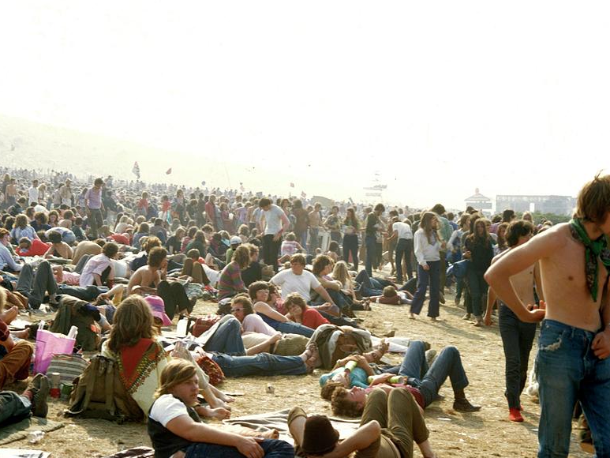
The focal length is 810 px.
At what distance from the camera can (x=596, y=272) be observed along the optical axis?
370 centimetres

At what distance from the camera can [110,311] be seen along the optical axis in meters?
9.80

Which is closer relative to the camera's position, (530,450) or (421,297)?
(530,450)

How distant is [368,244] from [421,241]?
4756mm

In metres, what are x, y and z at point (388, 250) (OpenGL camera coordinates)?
(2.23, -0.58, -21.46)

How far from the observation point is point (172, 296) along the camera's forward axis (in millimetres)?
11045

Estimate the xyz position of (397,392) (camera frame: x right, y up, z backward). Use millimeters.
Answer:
(614, -1084, -5357)

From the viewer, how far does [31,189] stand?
30380mm

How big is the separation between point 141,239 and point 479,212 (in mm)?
7096

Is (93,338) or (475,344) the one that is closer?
(93,338)

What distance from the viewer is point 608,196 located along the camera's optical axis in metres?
3.65

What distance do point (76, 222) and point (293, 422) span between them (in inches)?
652

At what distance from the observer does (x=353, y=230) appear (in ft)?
61.5

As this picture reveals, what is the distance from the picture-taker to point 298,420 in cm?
503

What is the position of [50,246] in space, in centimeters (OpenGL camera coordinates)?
(-498, -35, -1581)

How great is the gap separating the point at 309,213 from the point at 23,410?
17.9 m

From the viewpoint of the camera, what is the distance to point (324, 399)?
726 cm

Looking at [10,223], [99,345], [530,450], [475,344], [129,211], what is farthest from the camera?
[129,211]

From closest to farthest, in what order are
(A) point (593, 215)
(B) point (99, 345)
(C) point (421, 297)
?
1. (A) point (593, 215)
2. (B) point (99, 345)
3. (C) point (421, 297)

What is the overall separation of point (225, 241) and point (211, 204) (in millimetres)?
7086

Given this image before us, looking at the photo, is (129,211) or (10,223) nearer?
(10,223)

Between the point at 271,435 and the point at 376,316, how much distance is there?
27.2 feet

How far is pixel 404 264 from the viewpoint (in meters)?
20.3
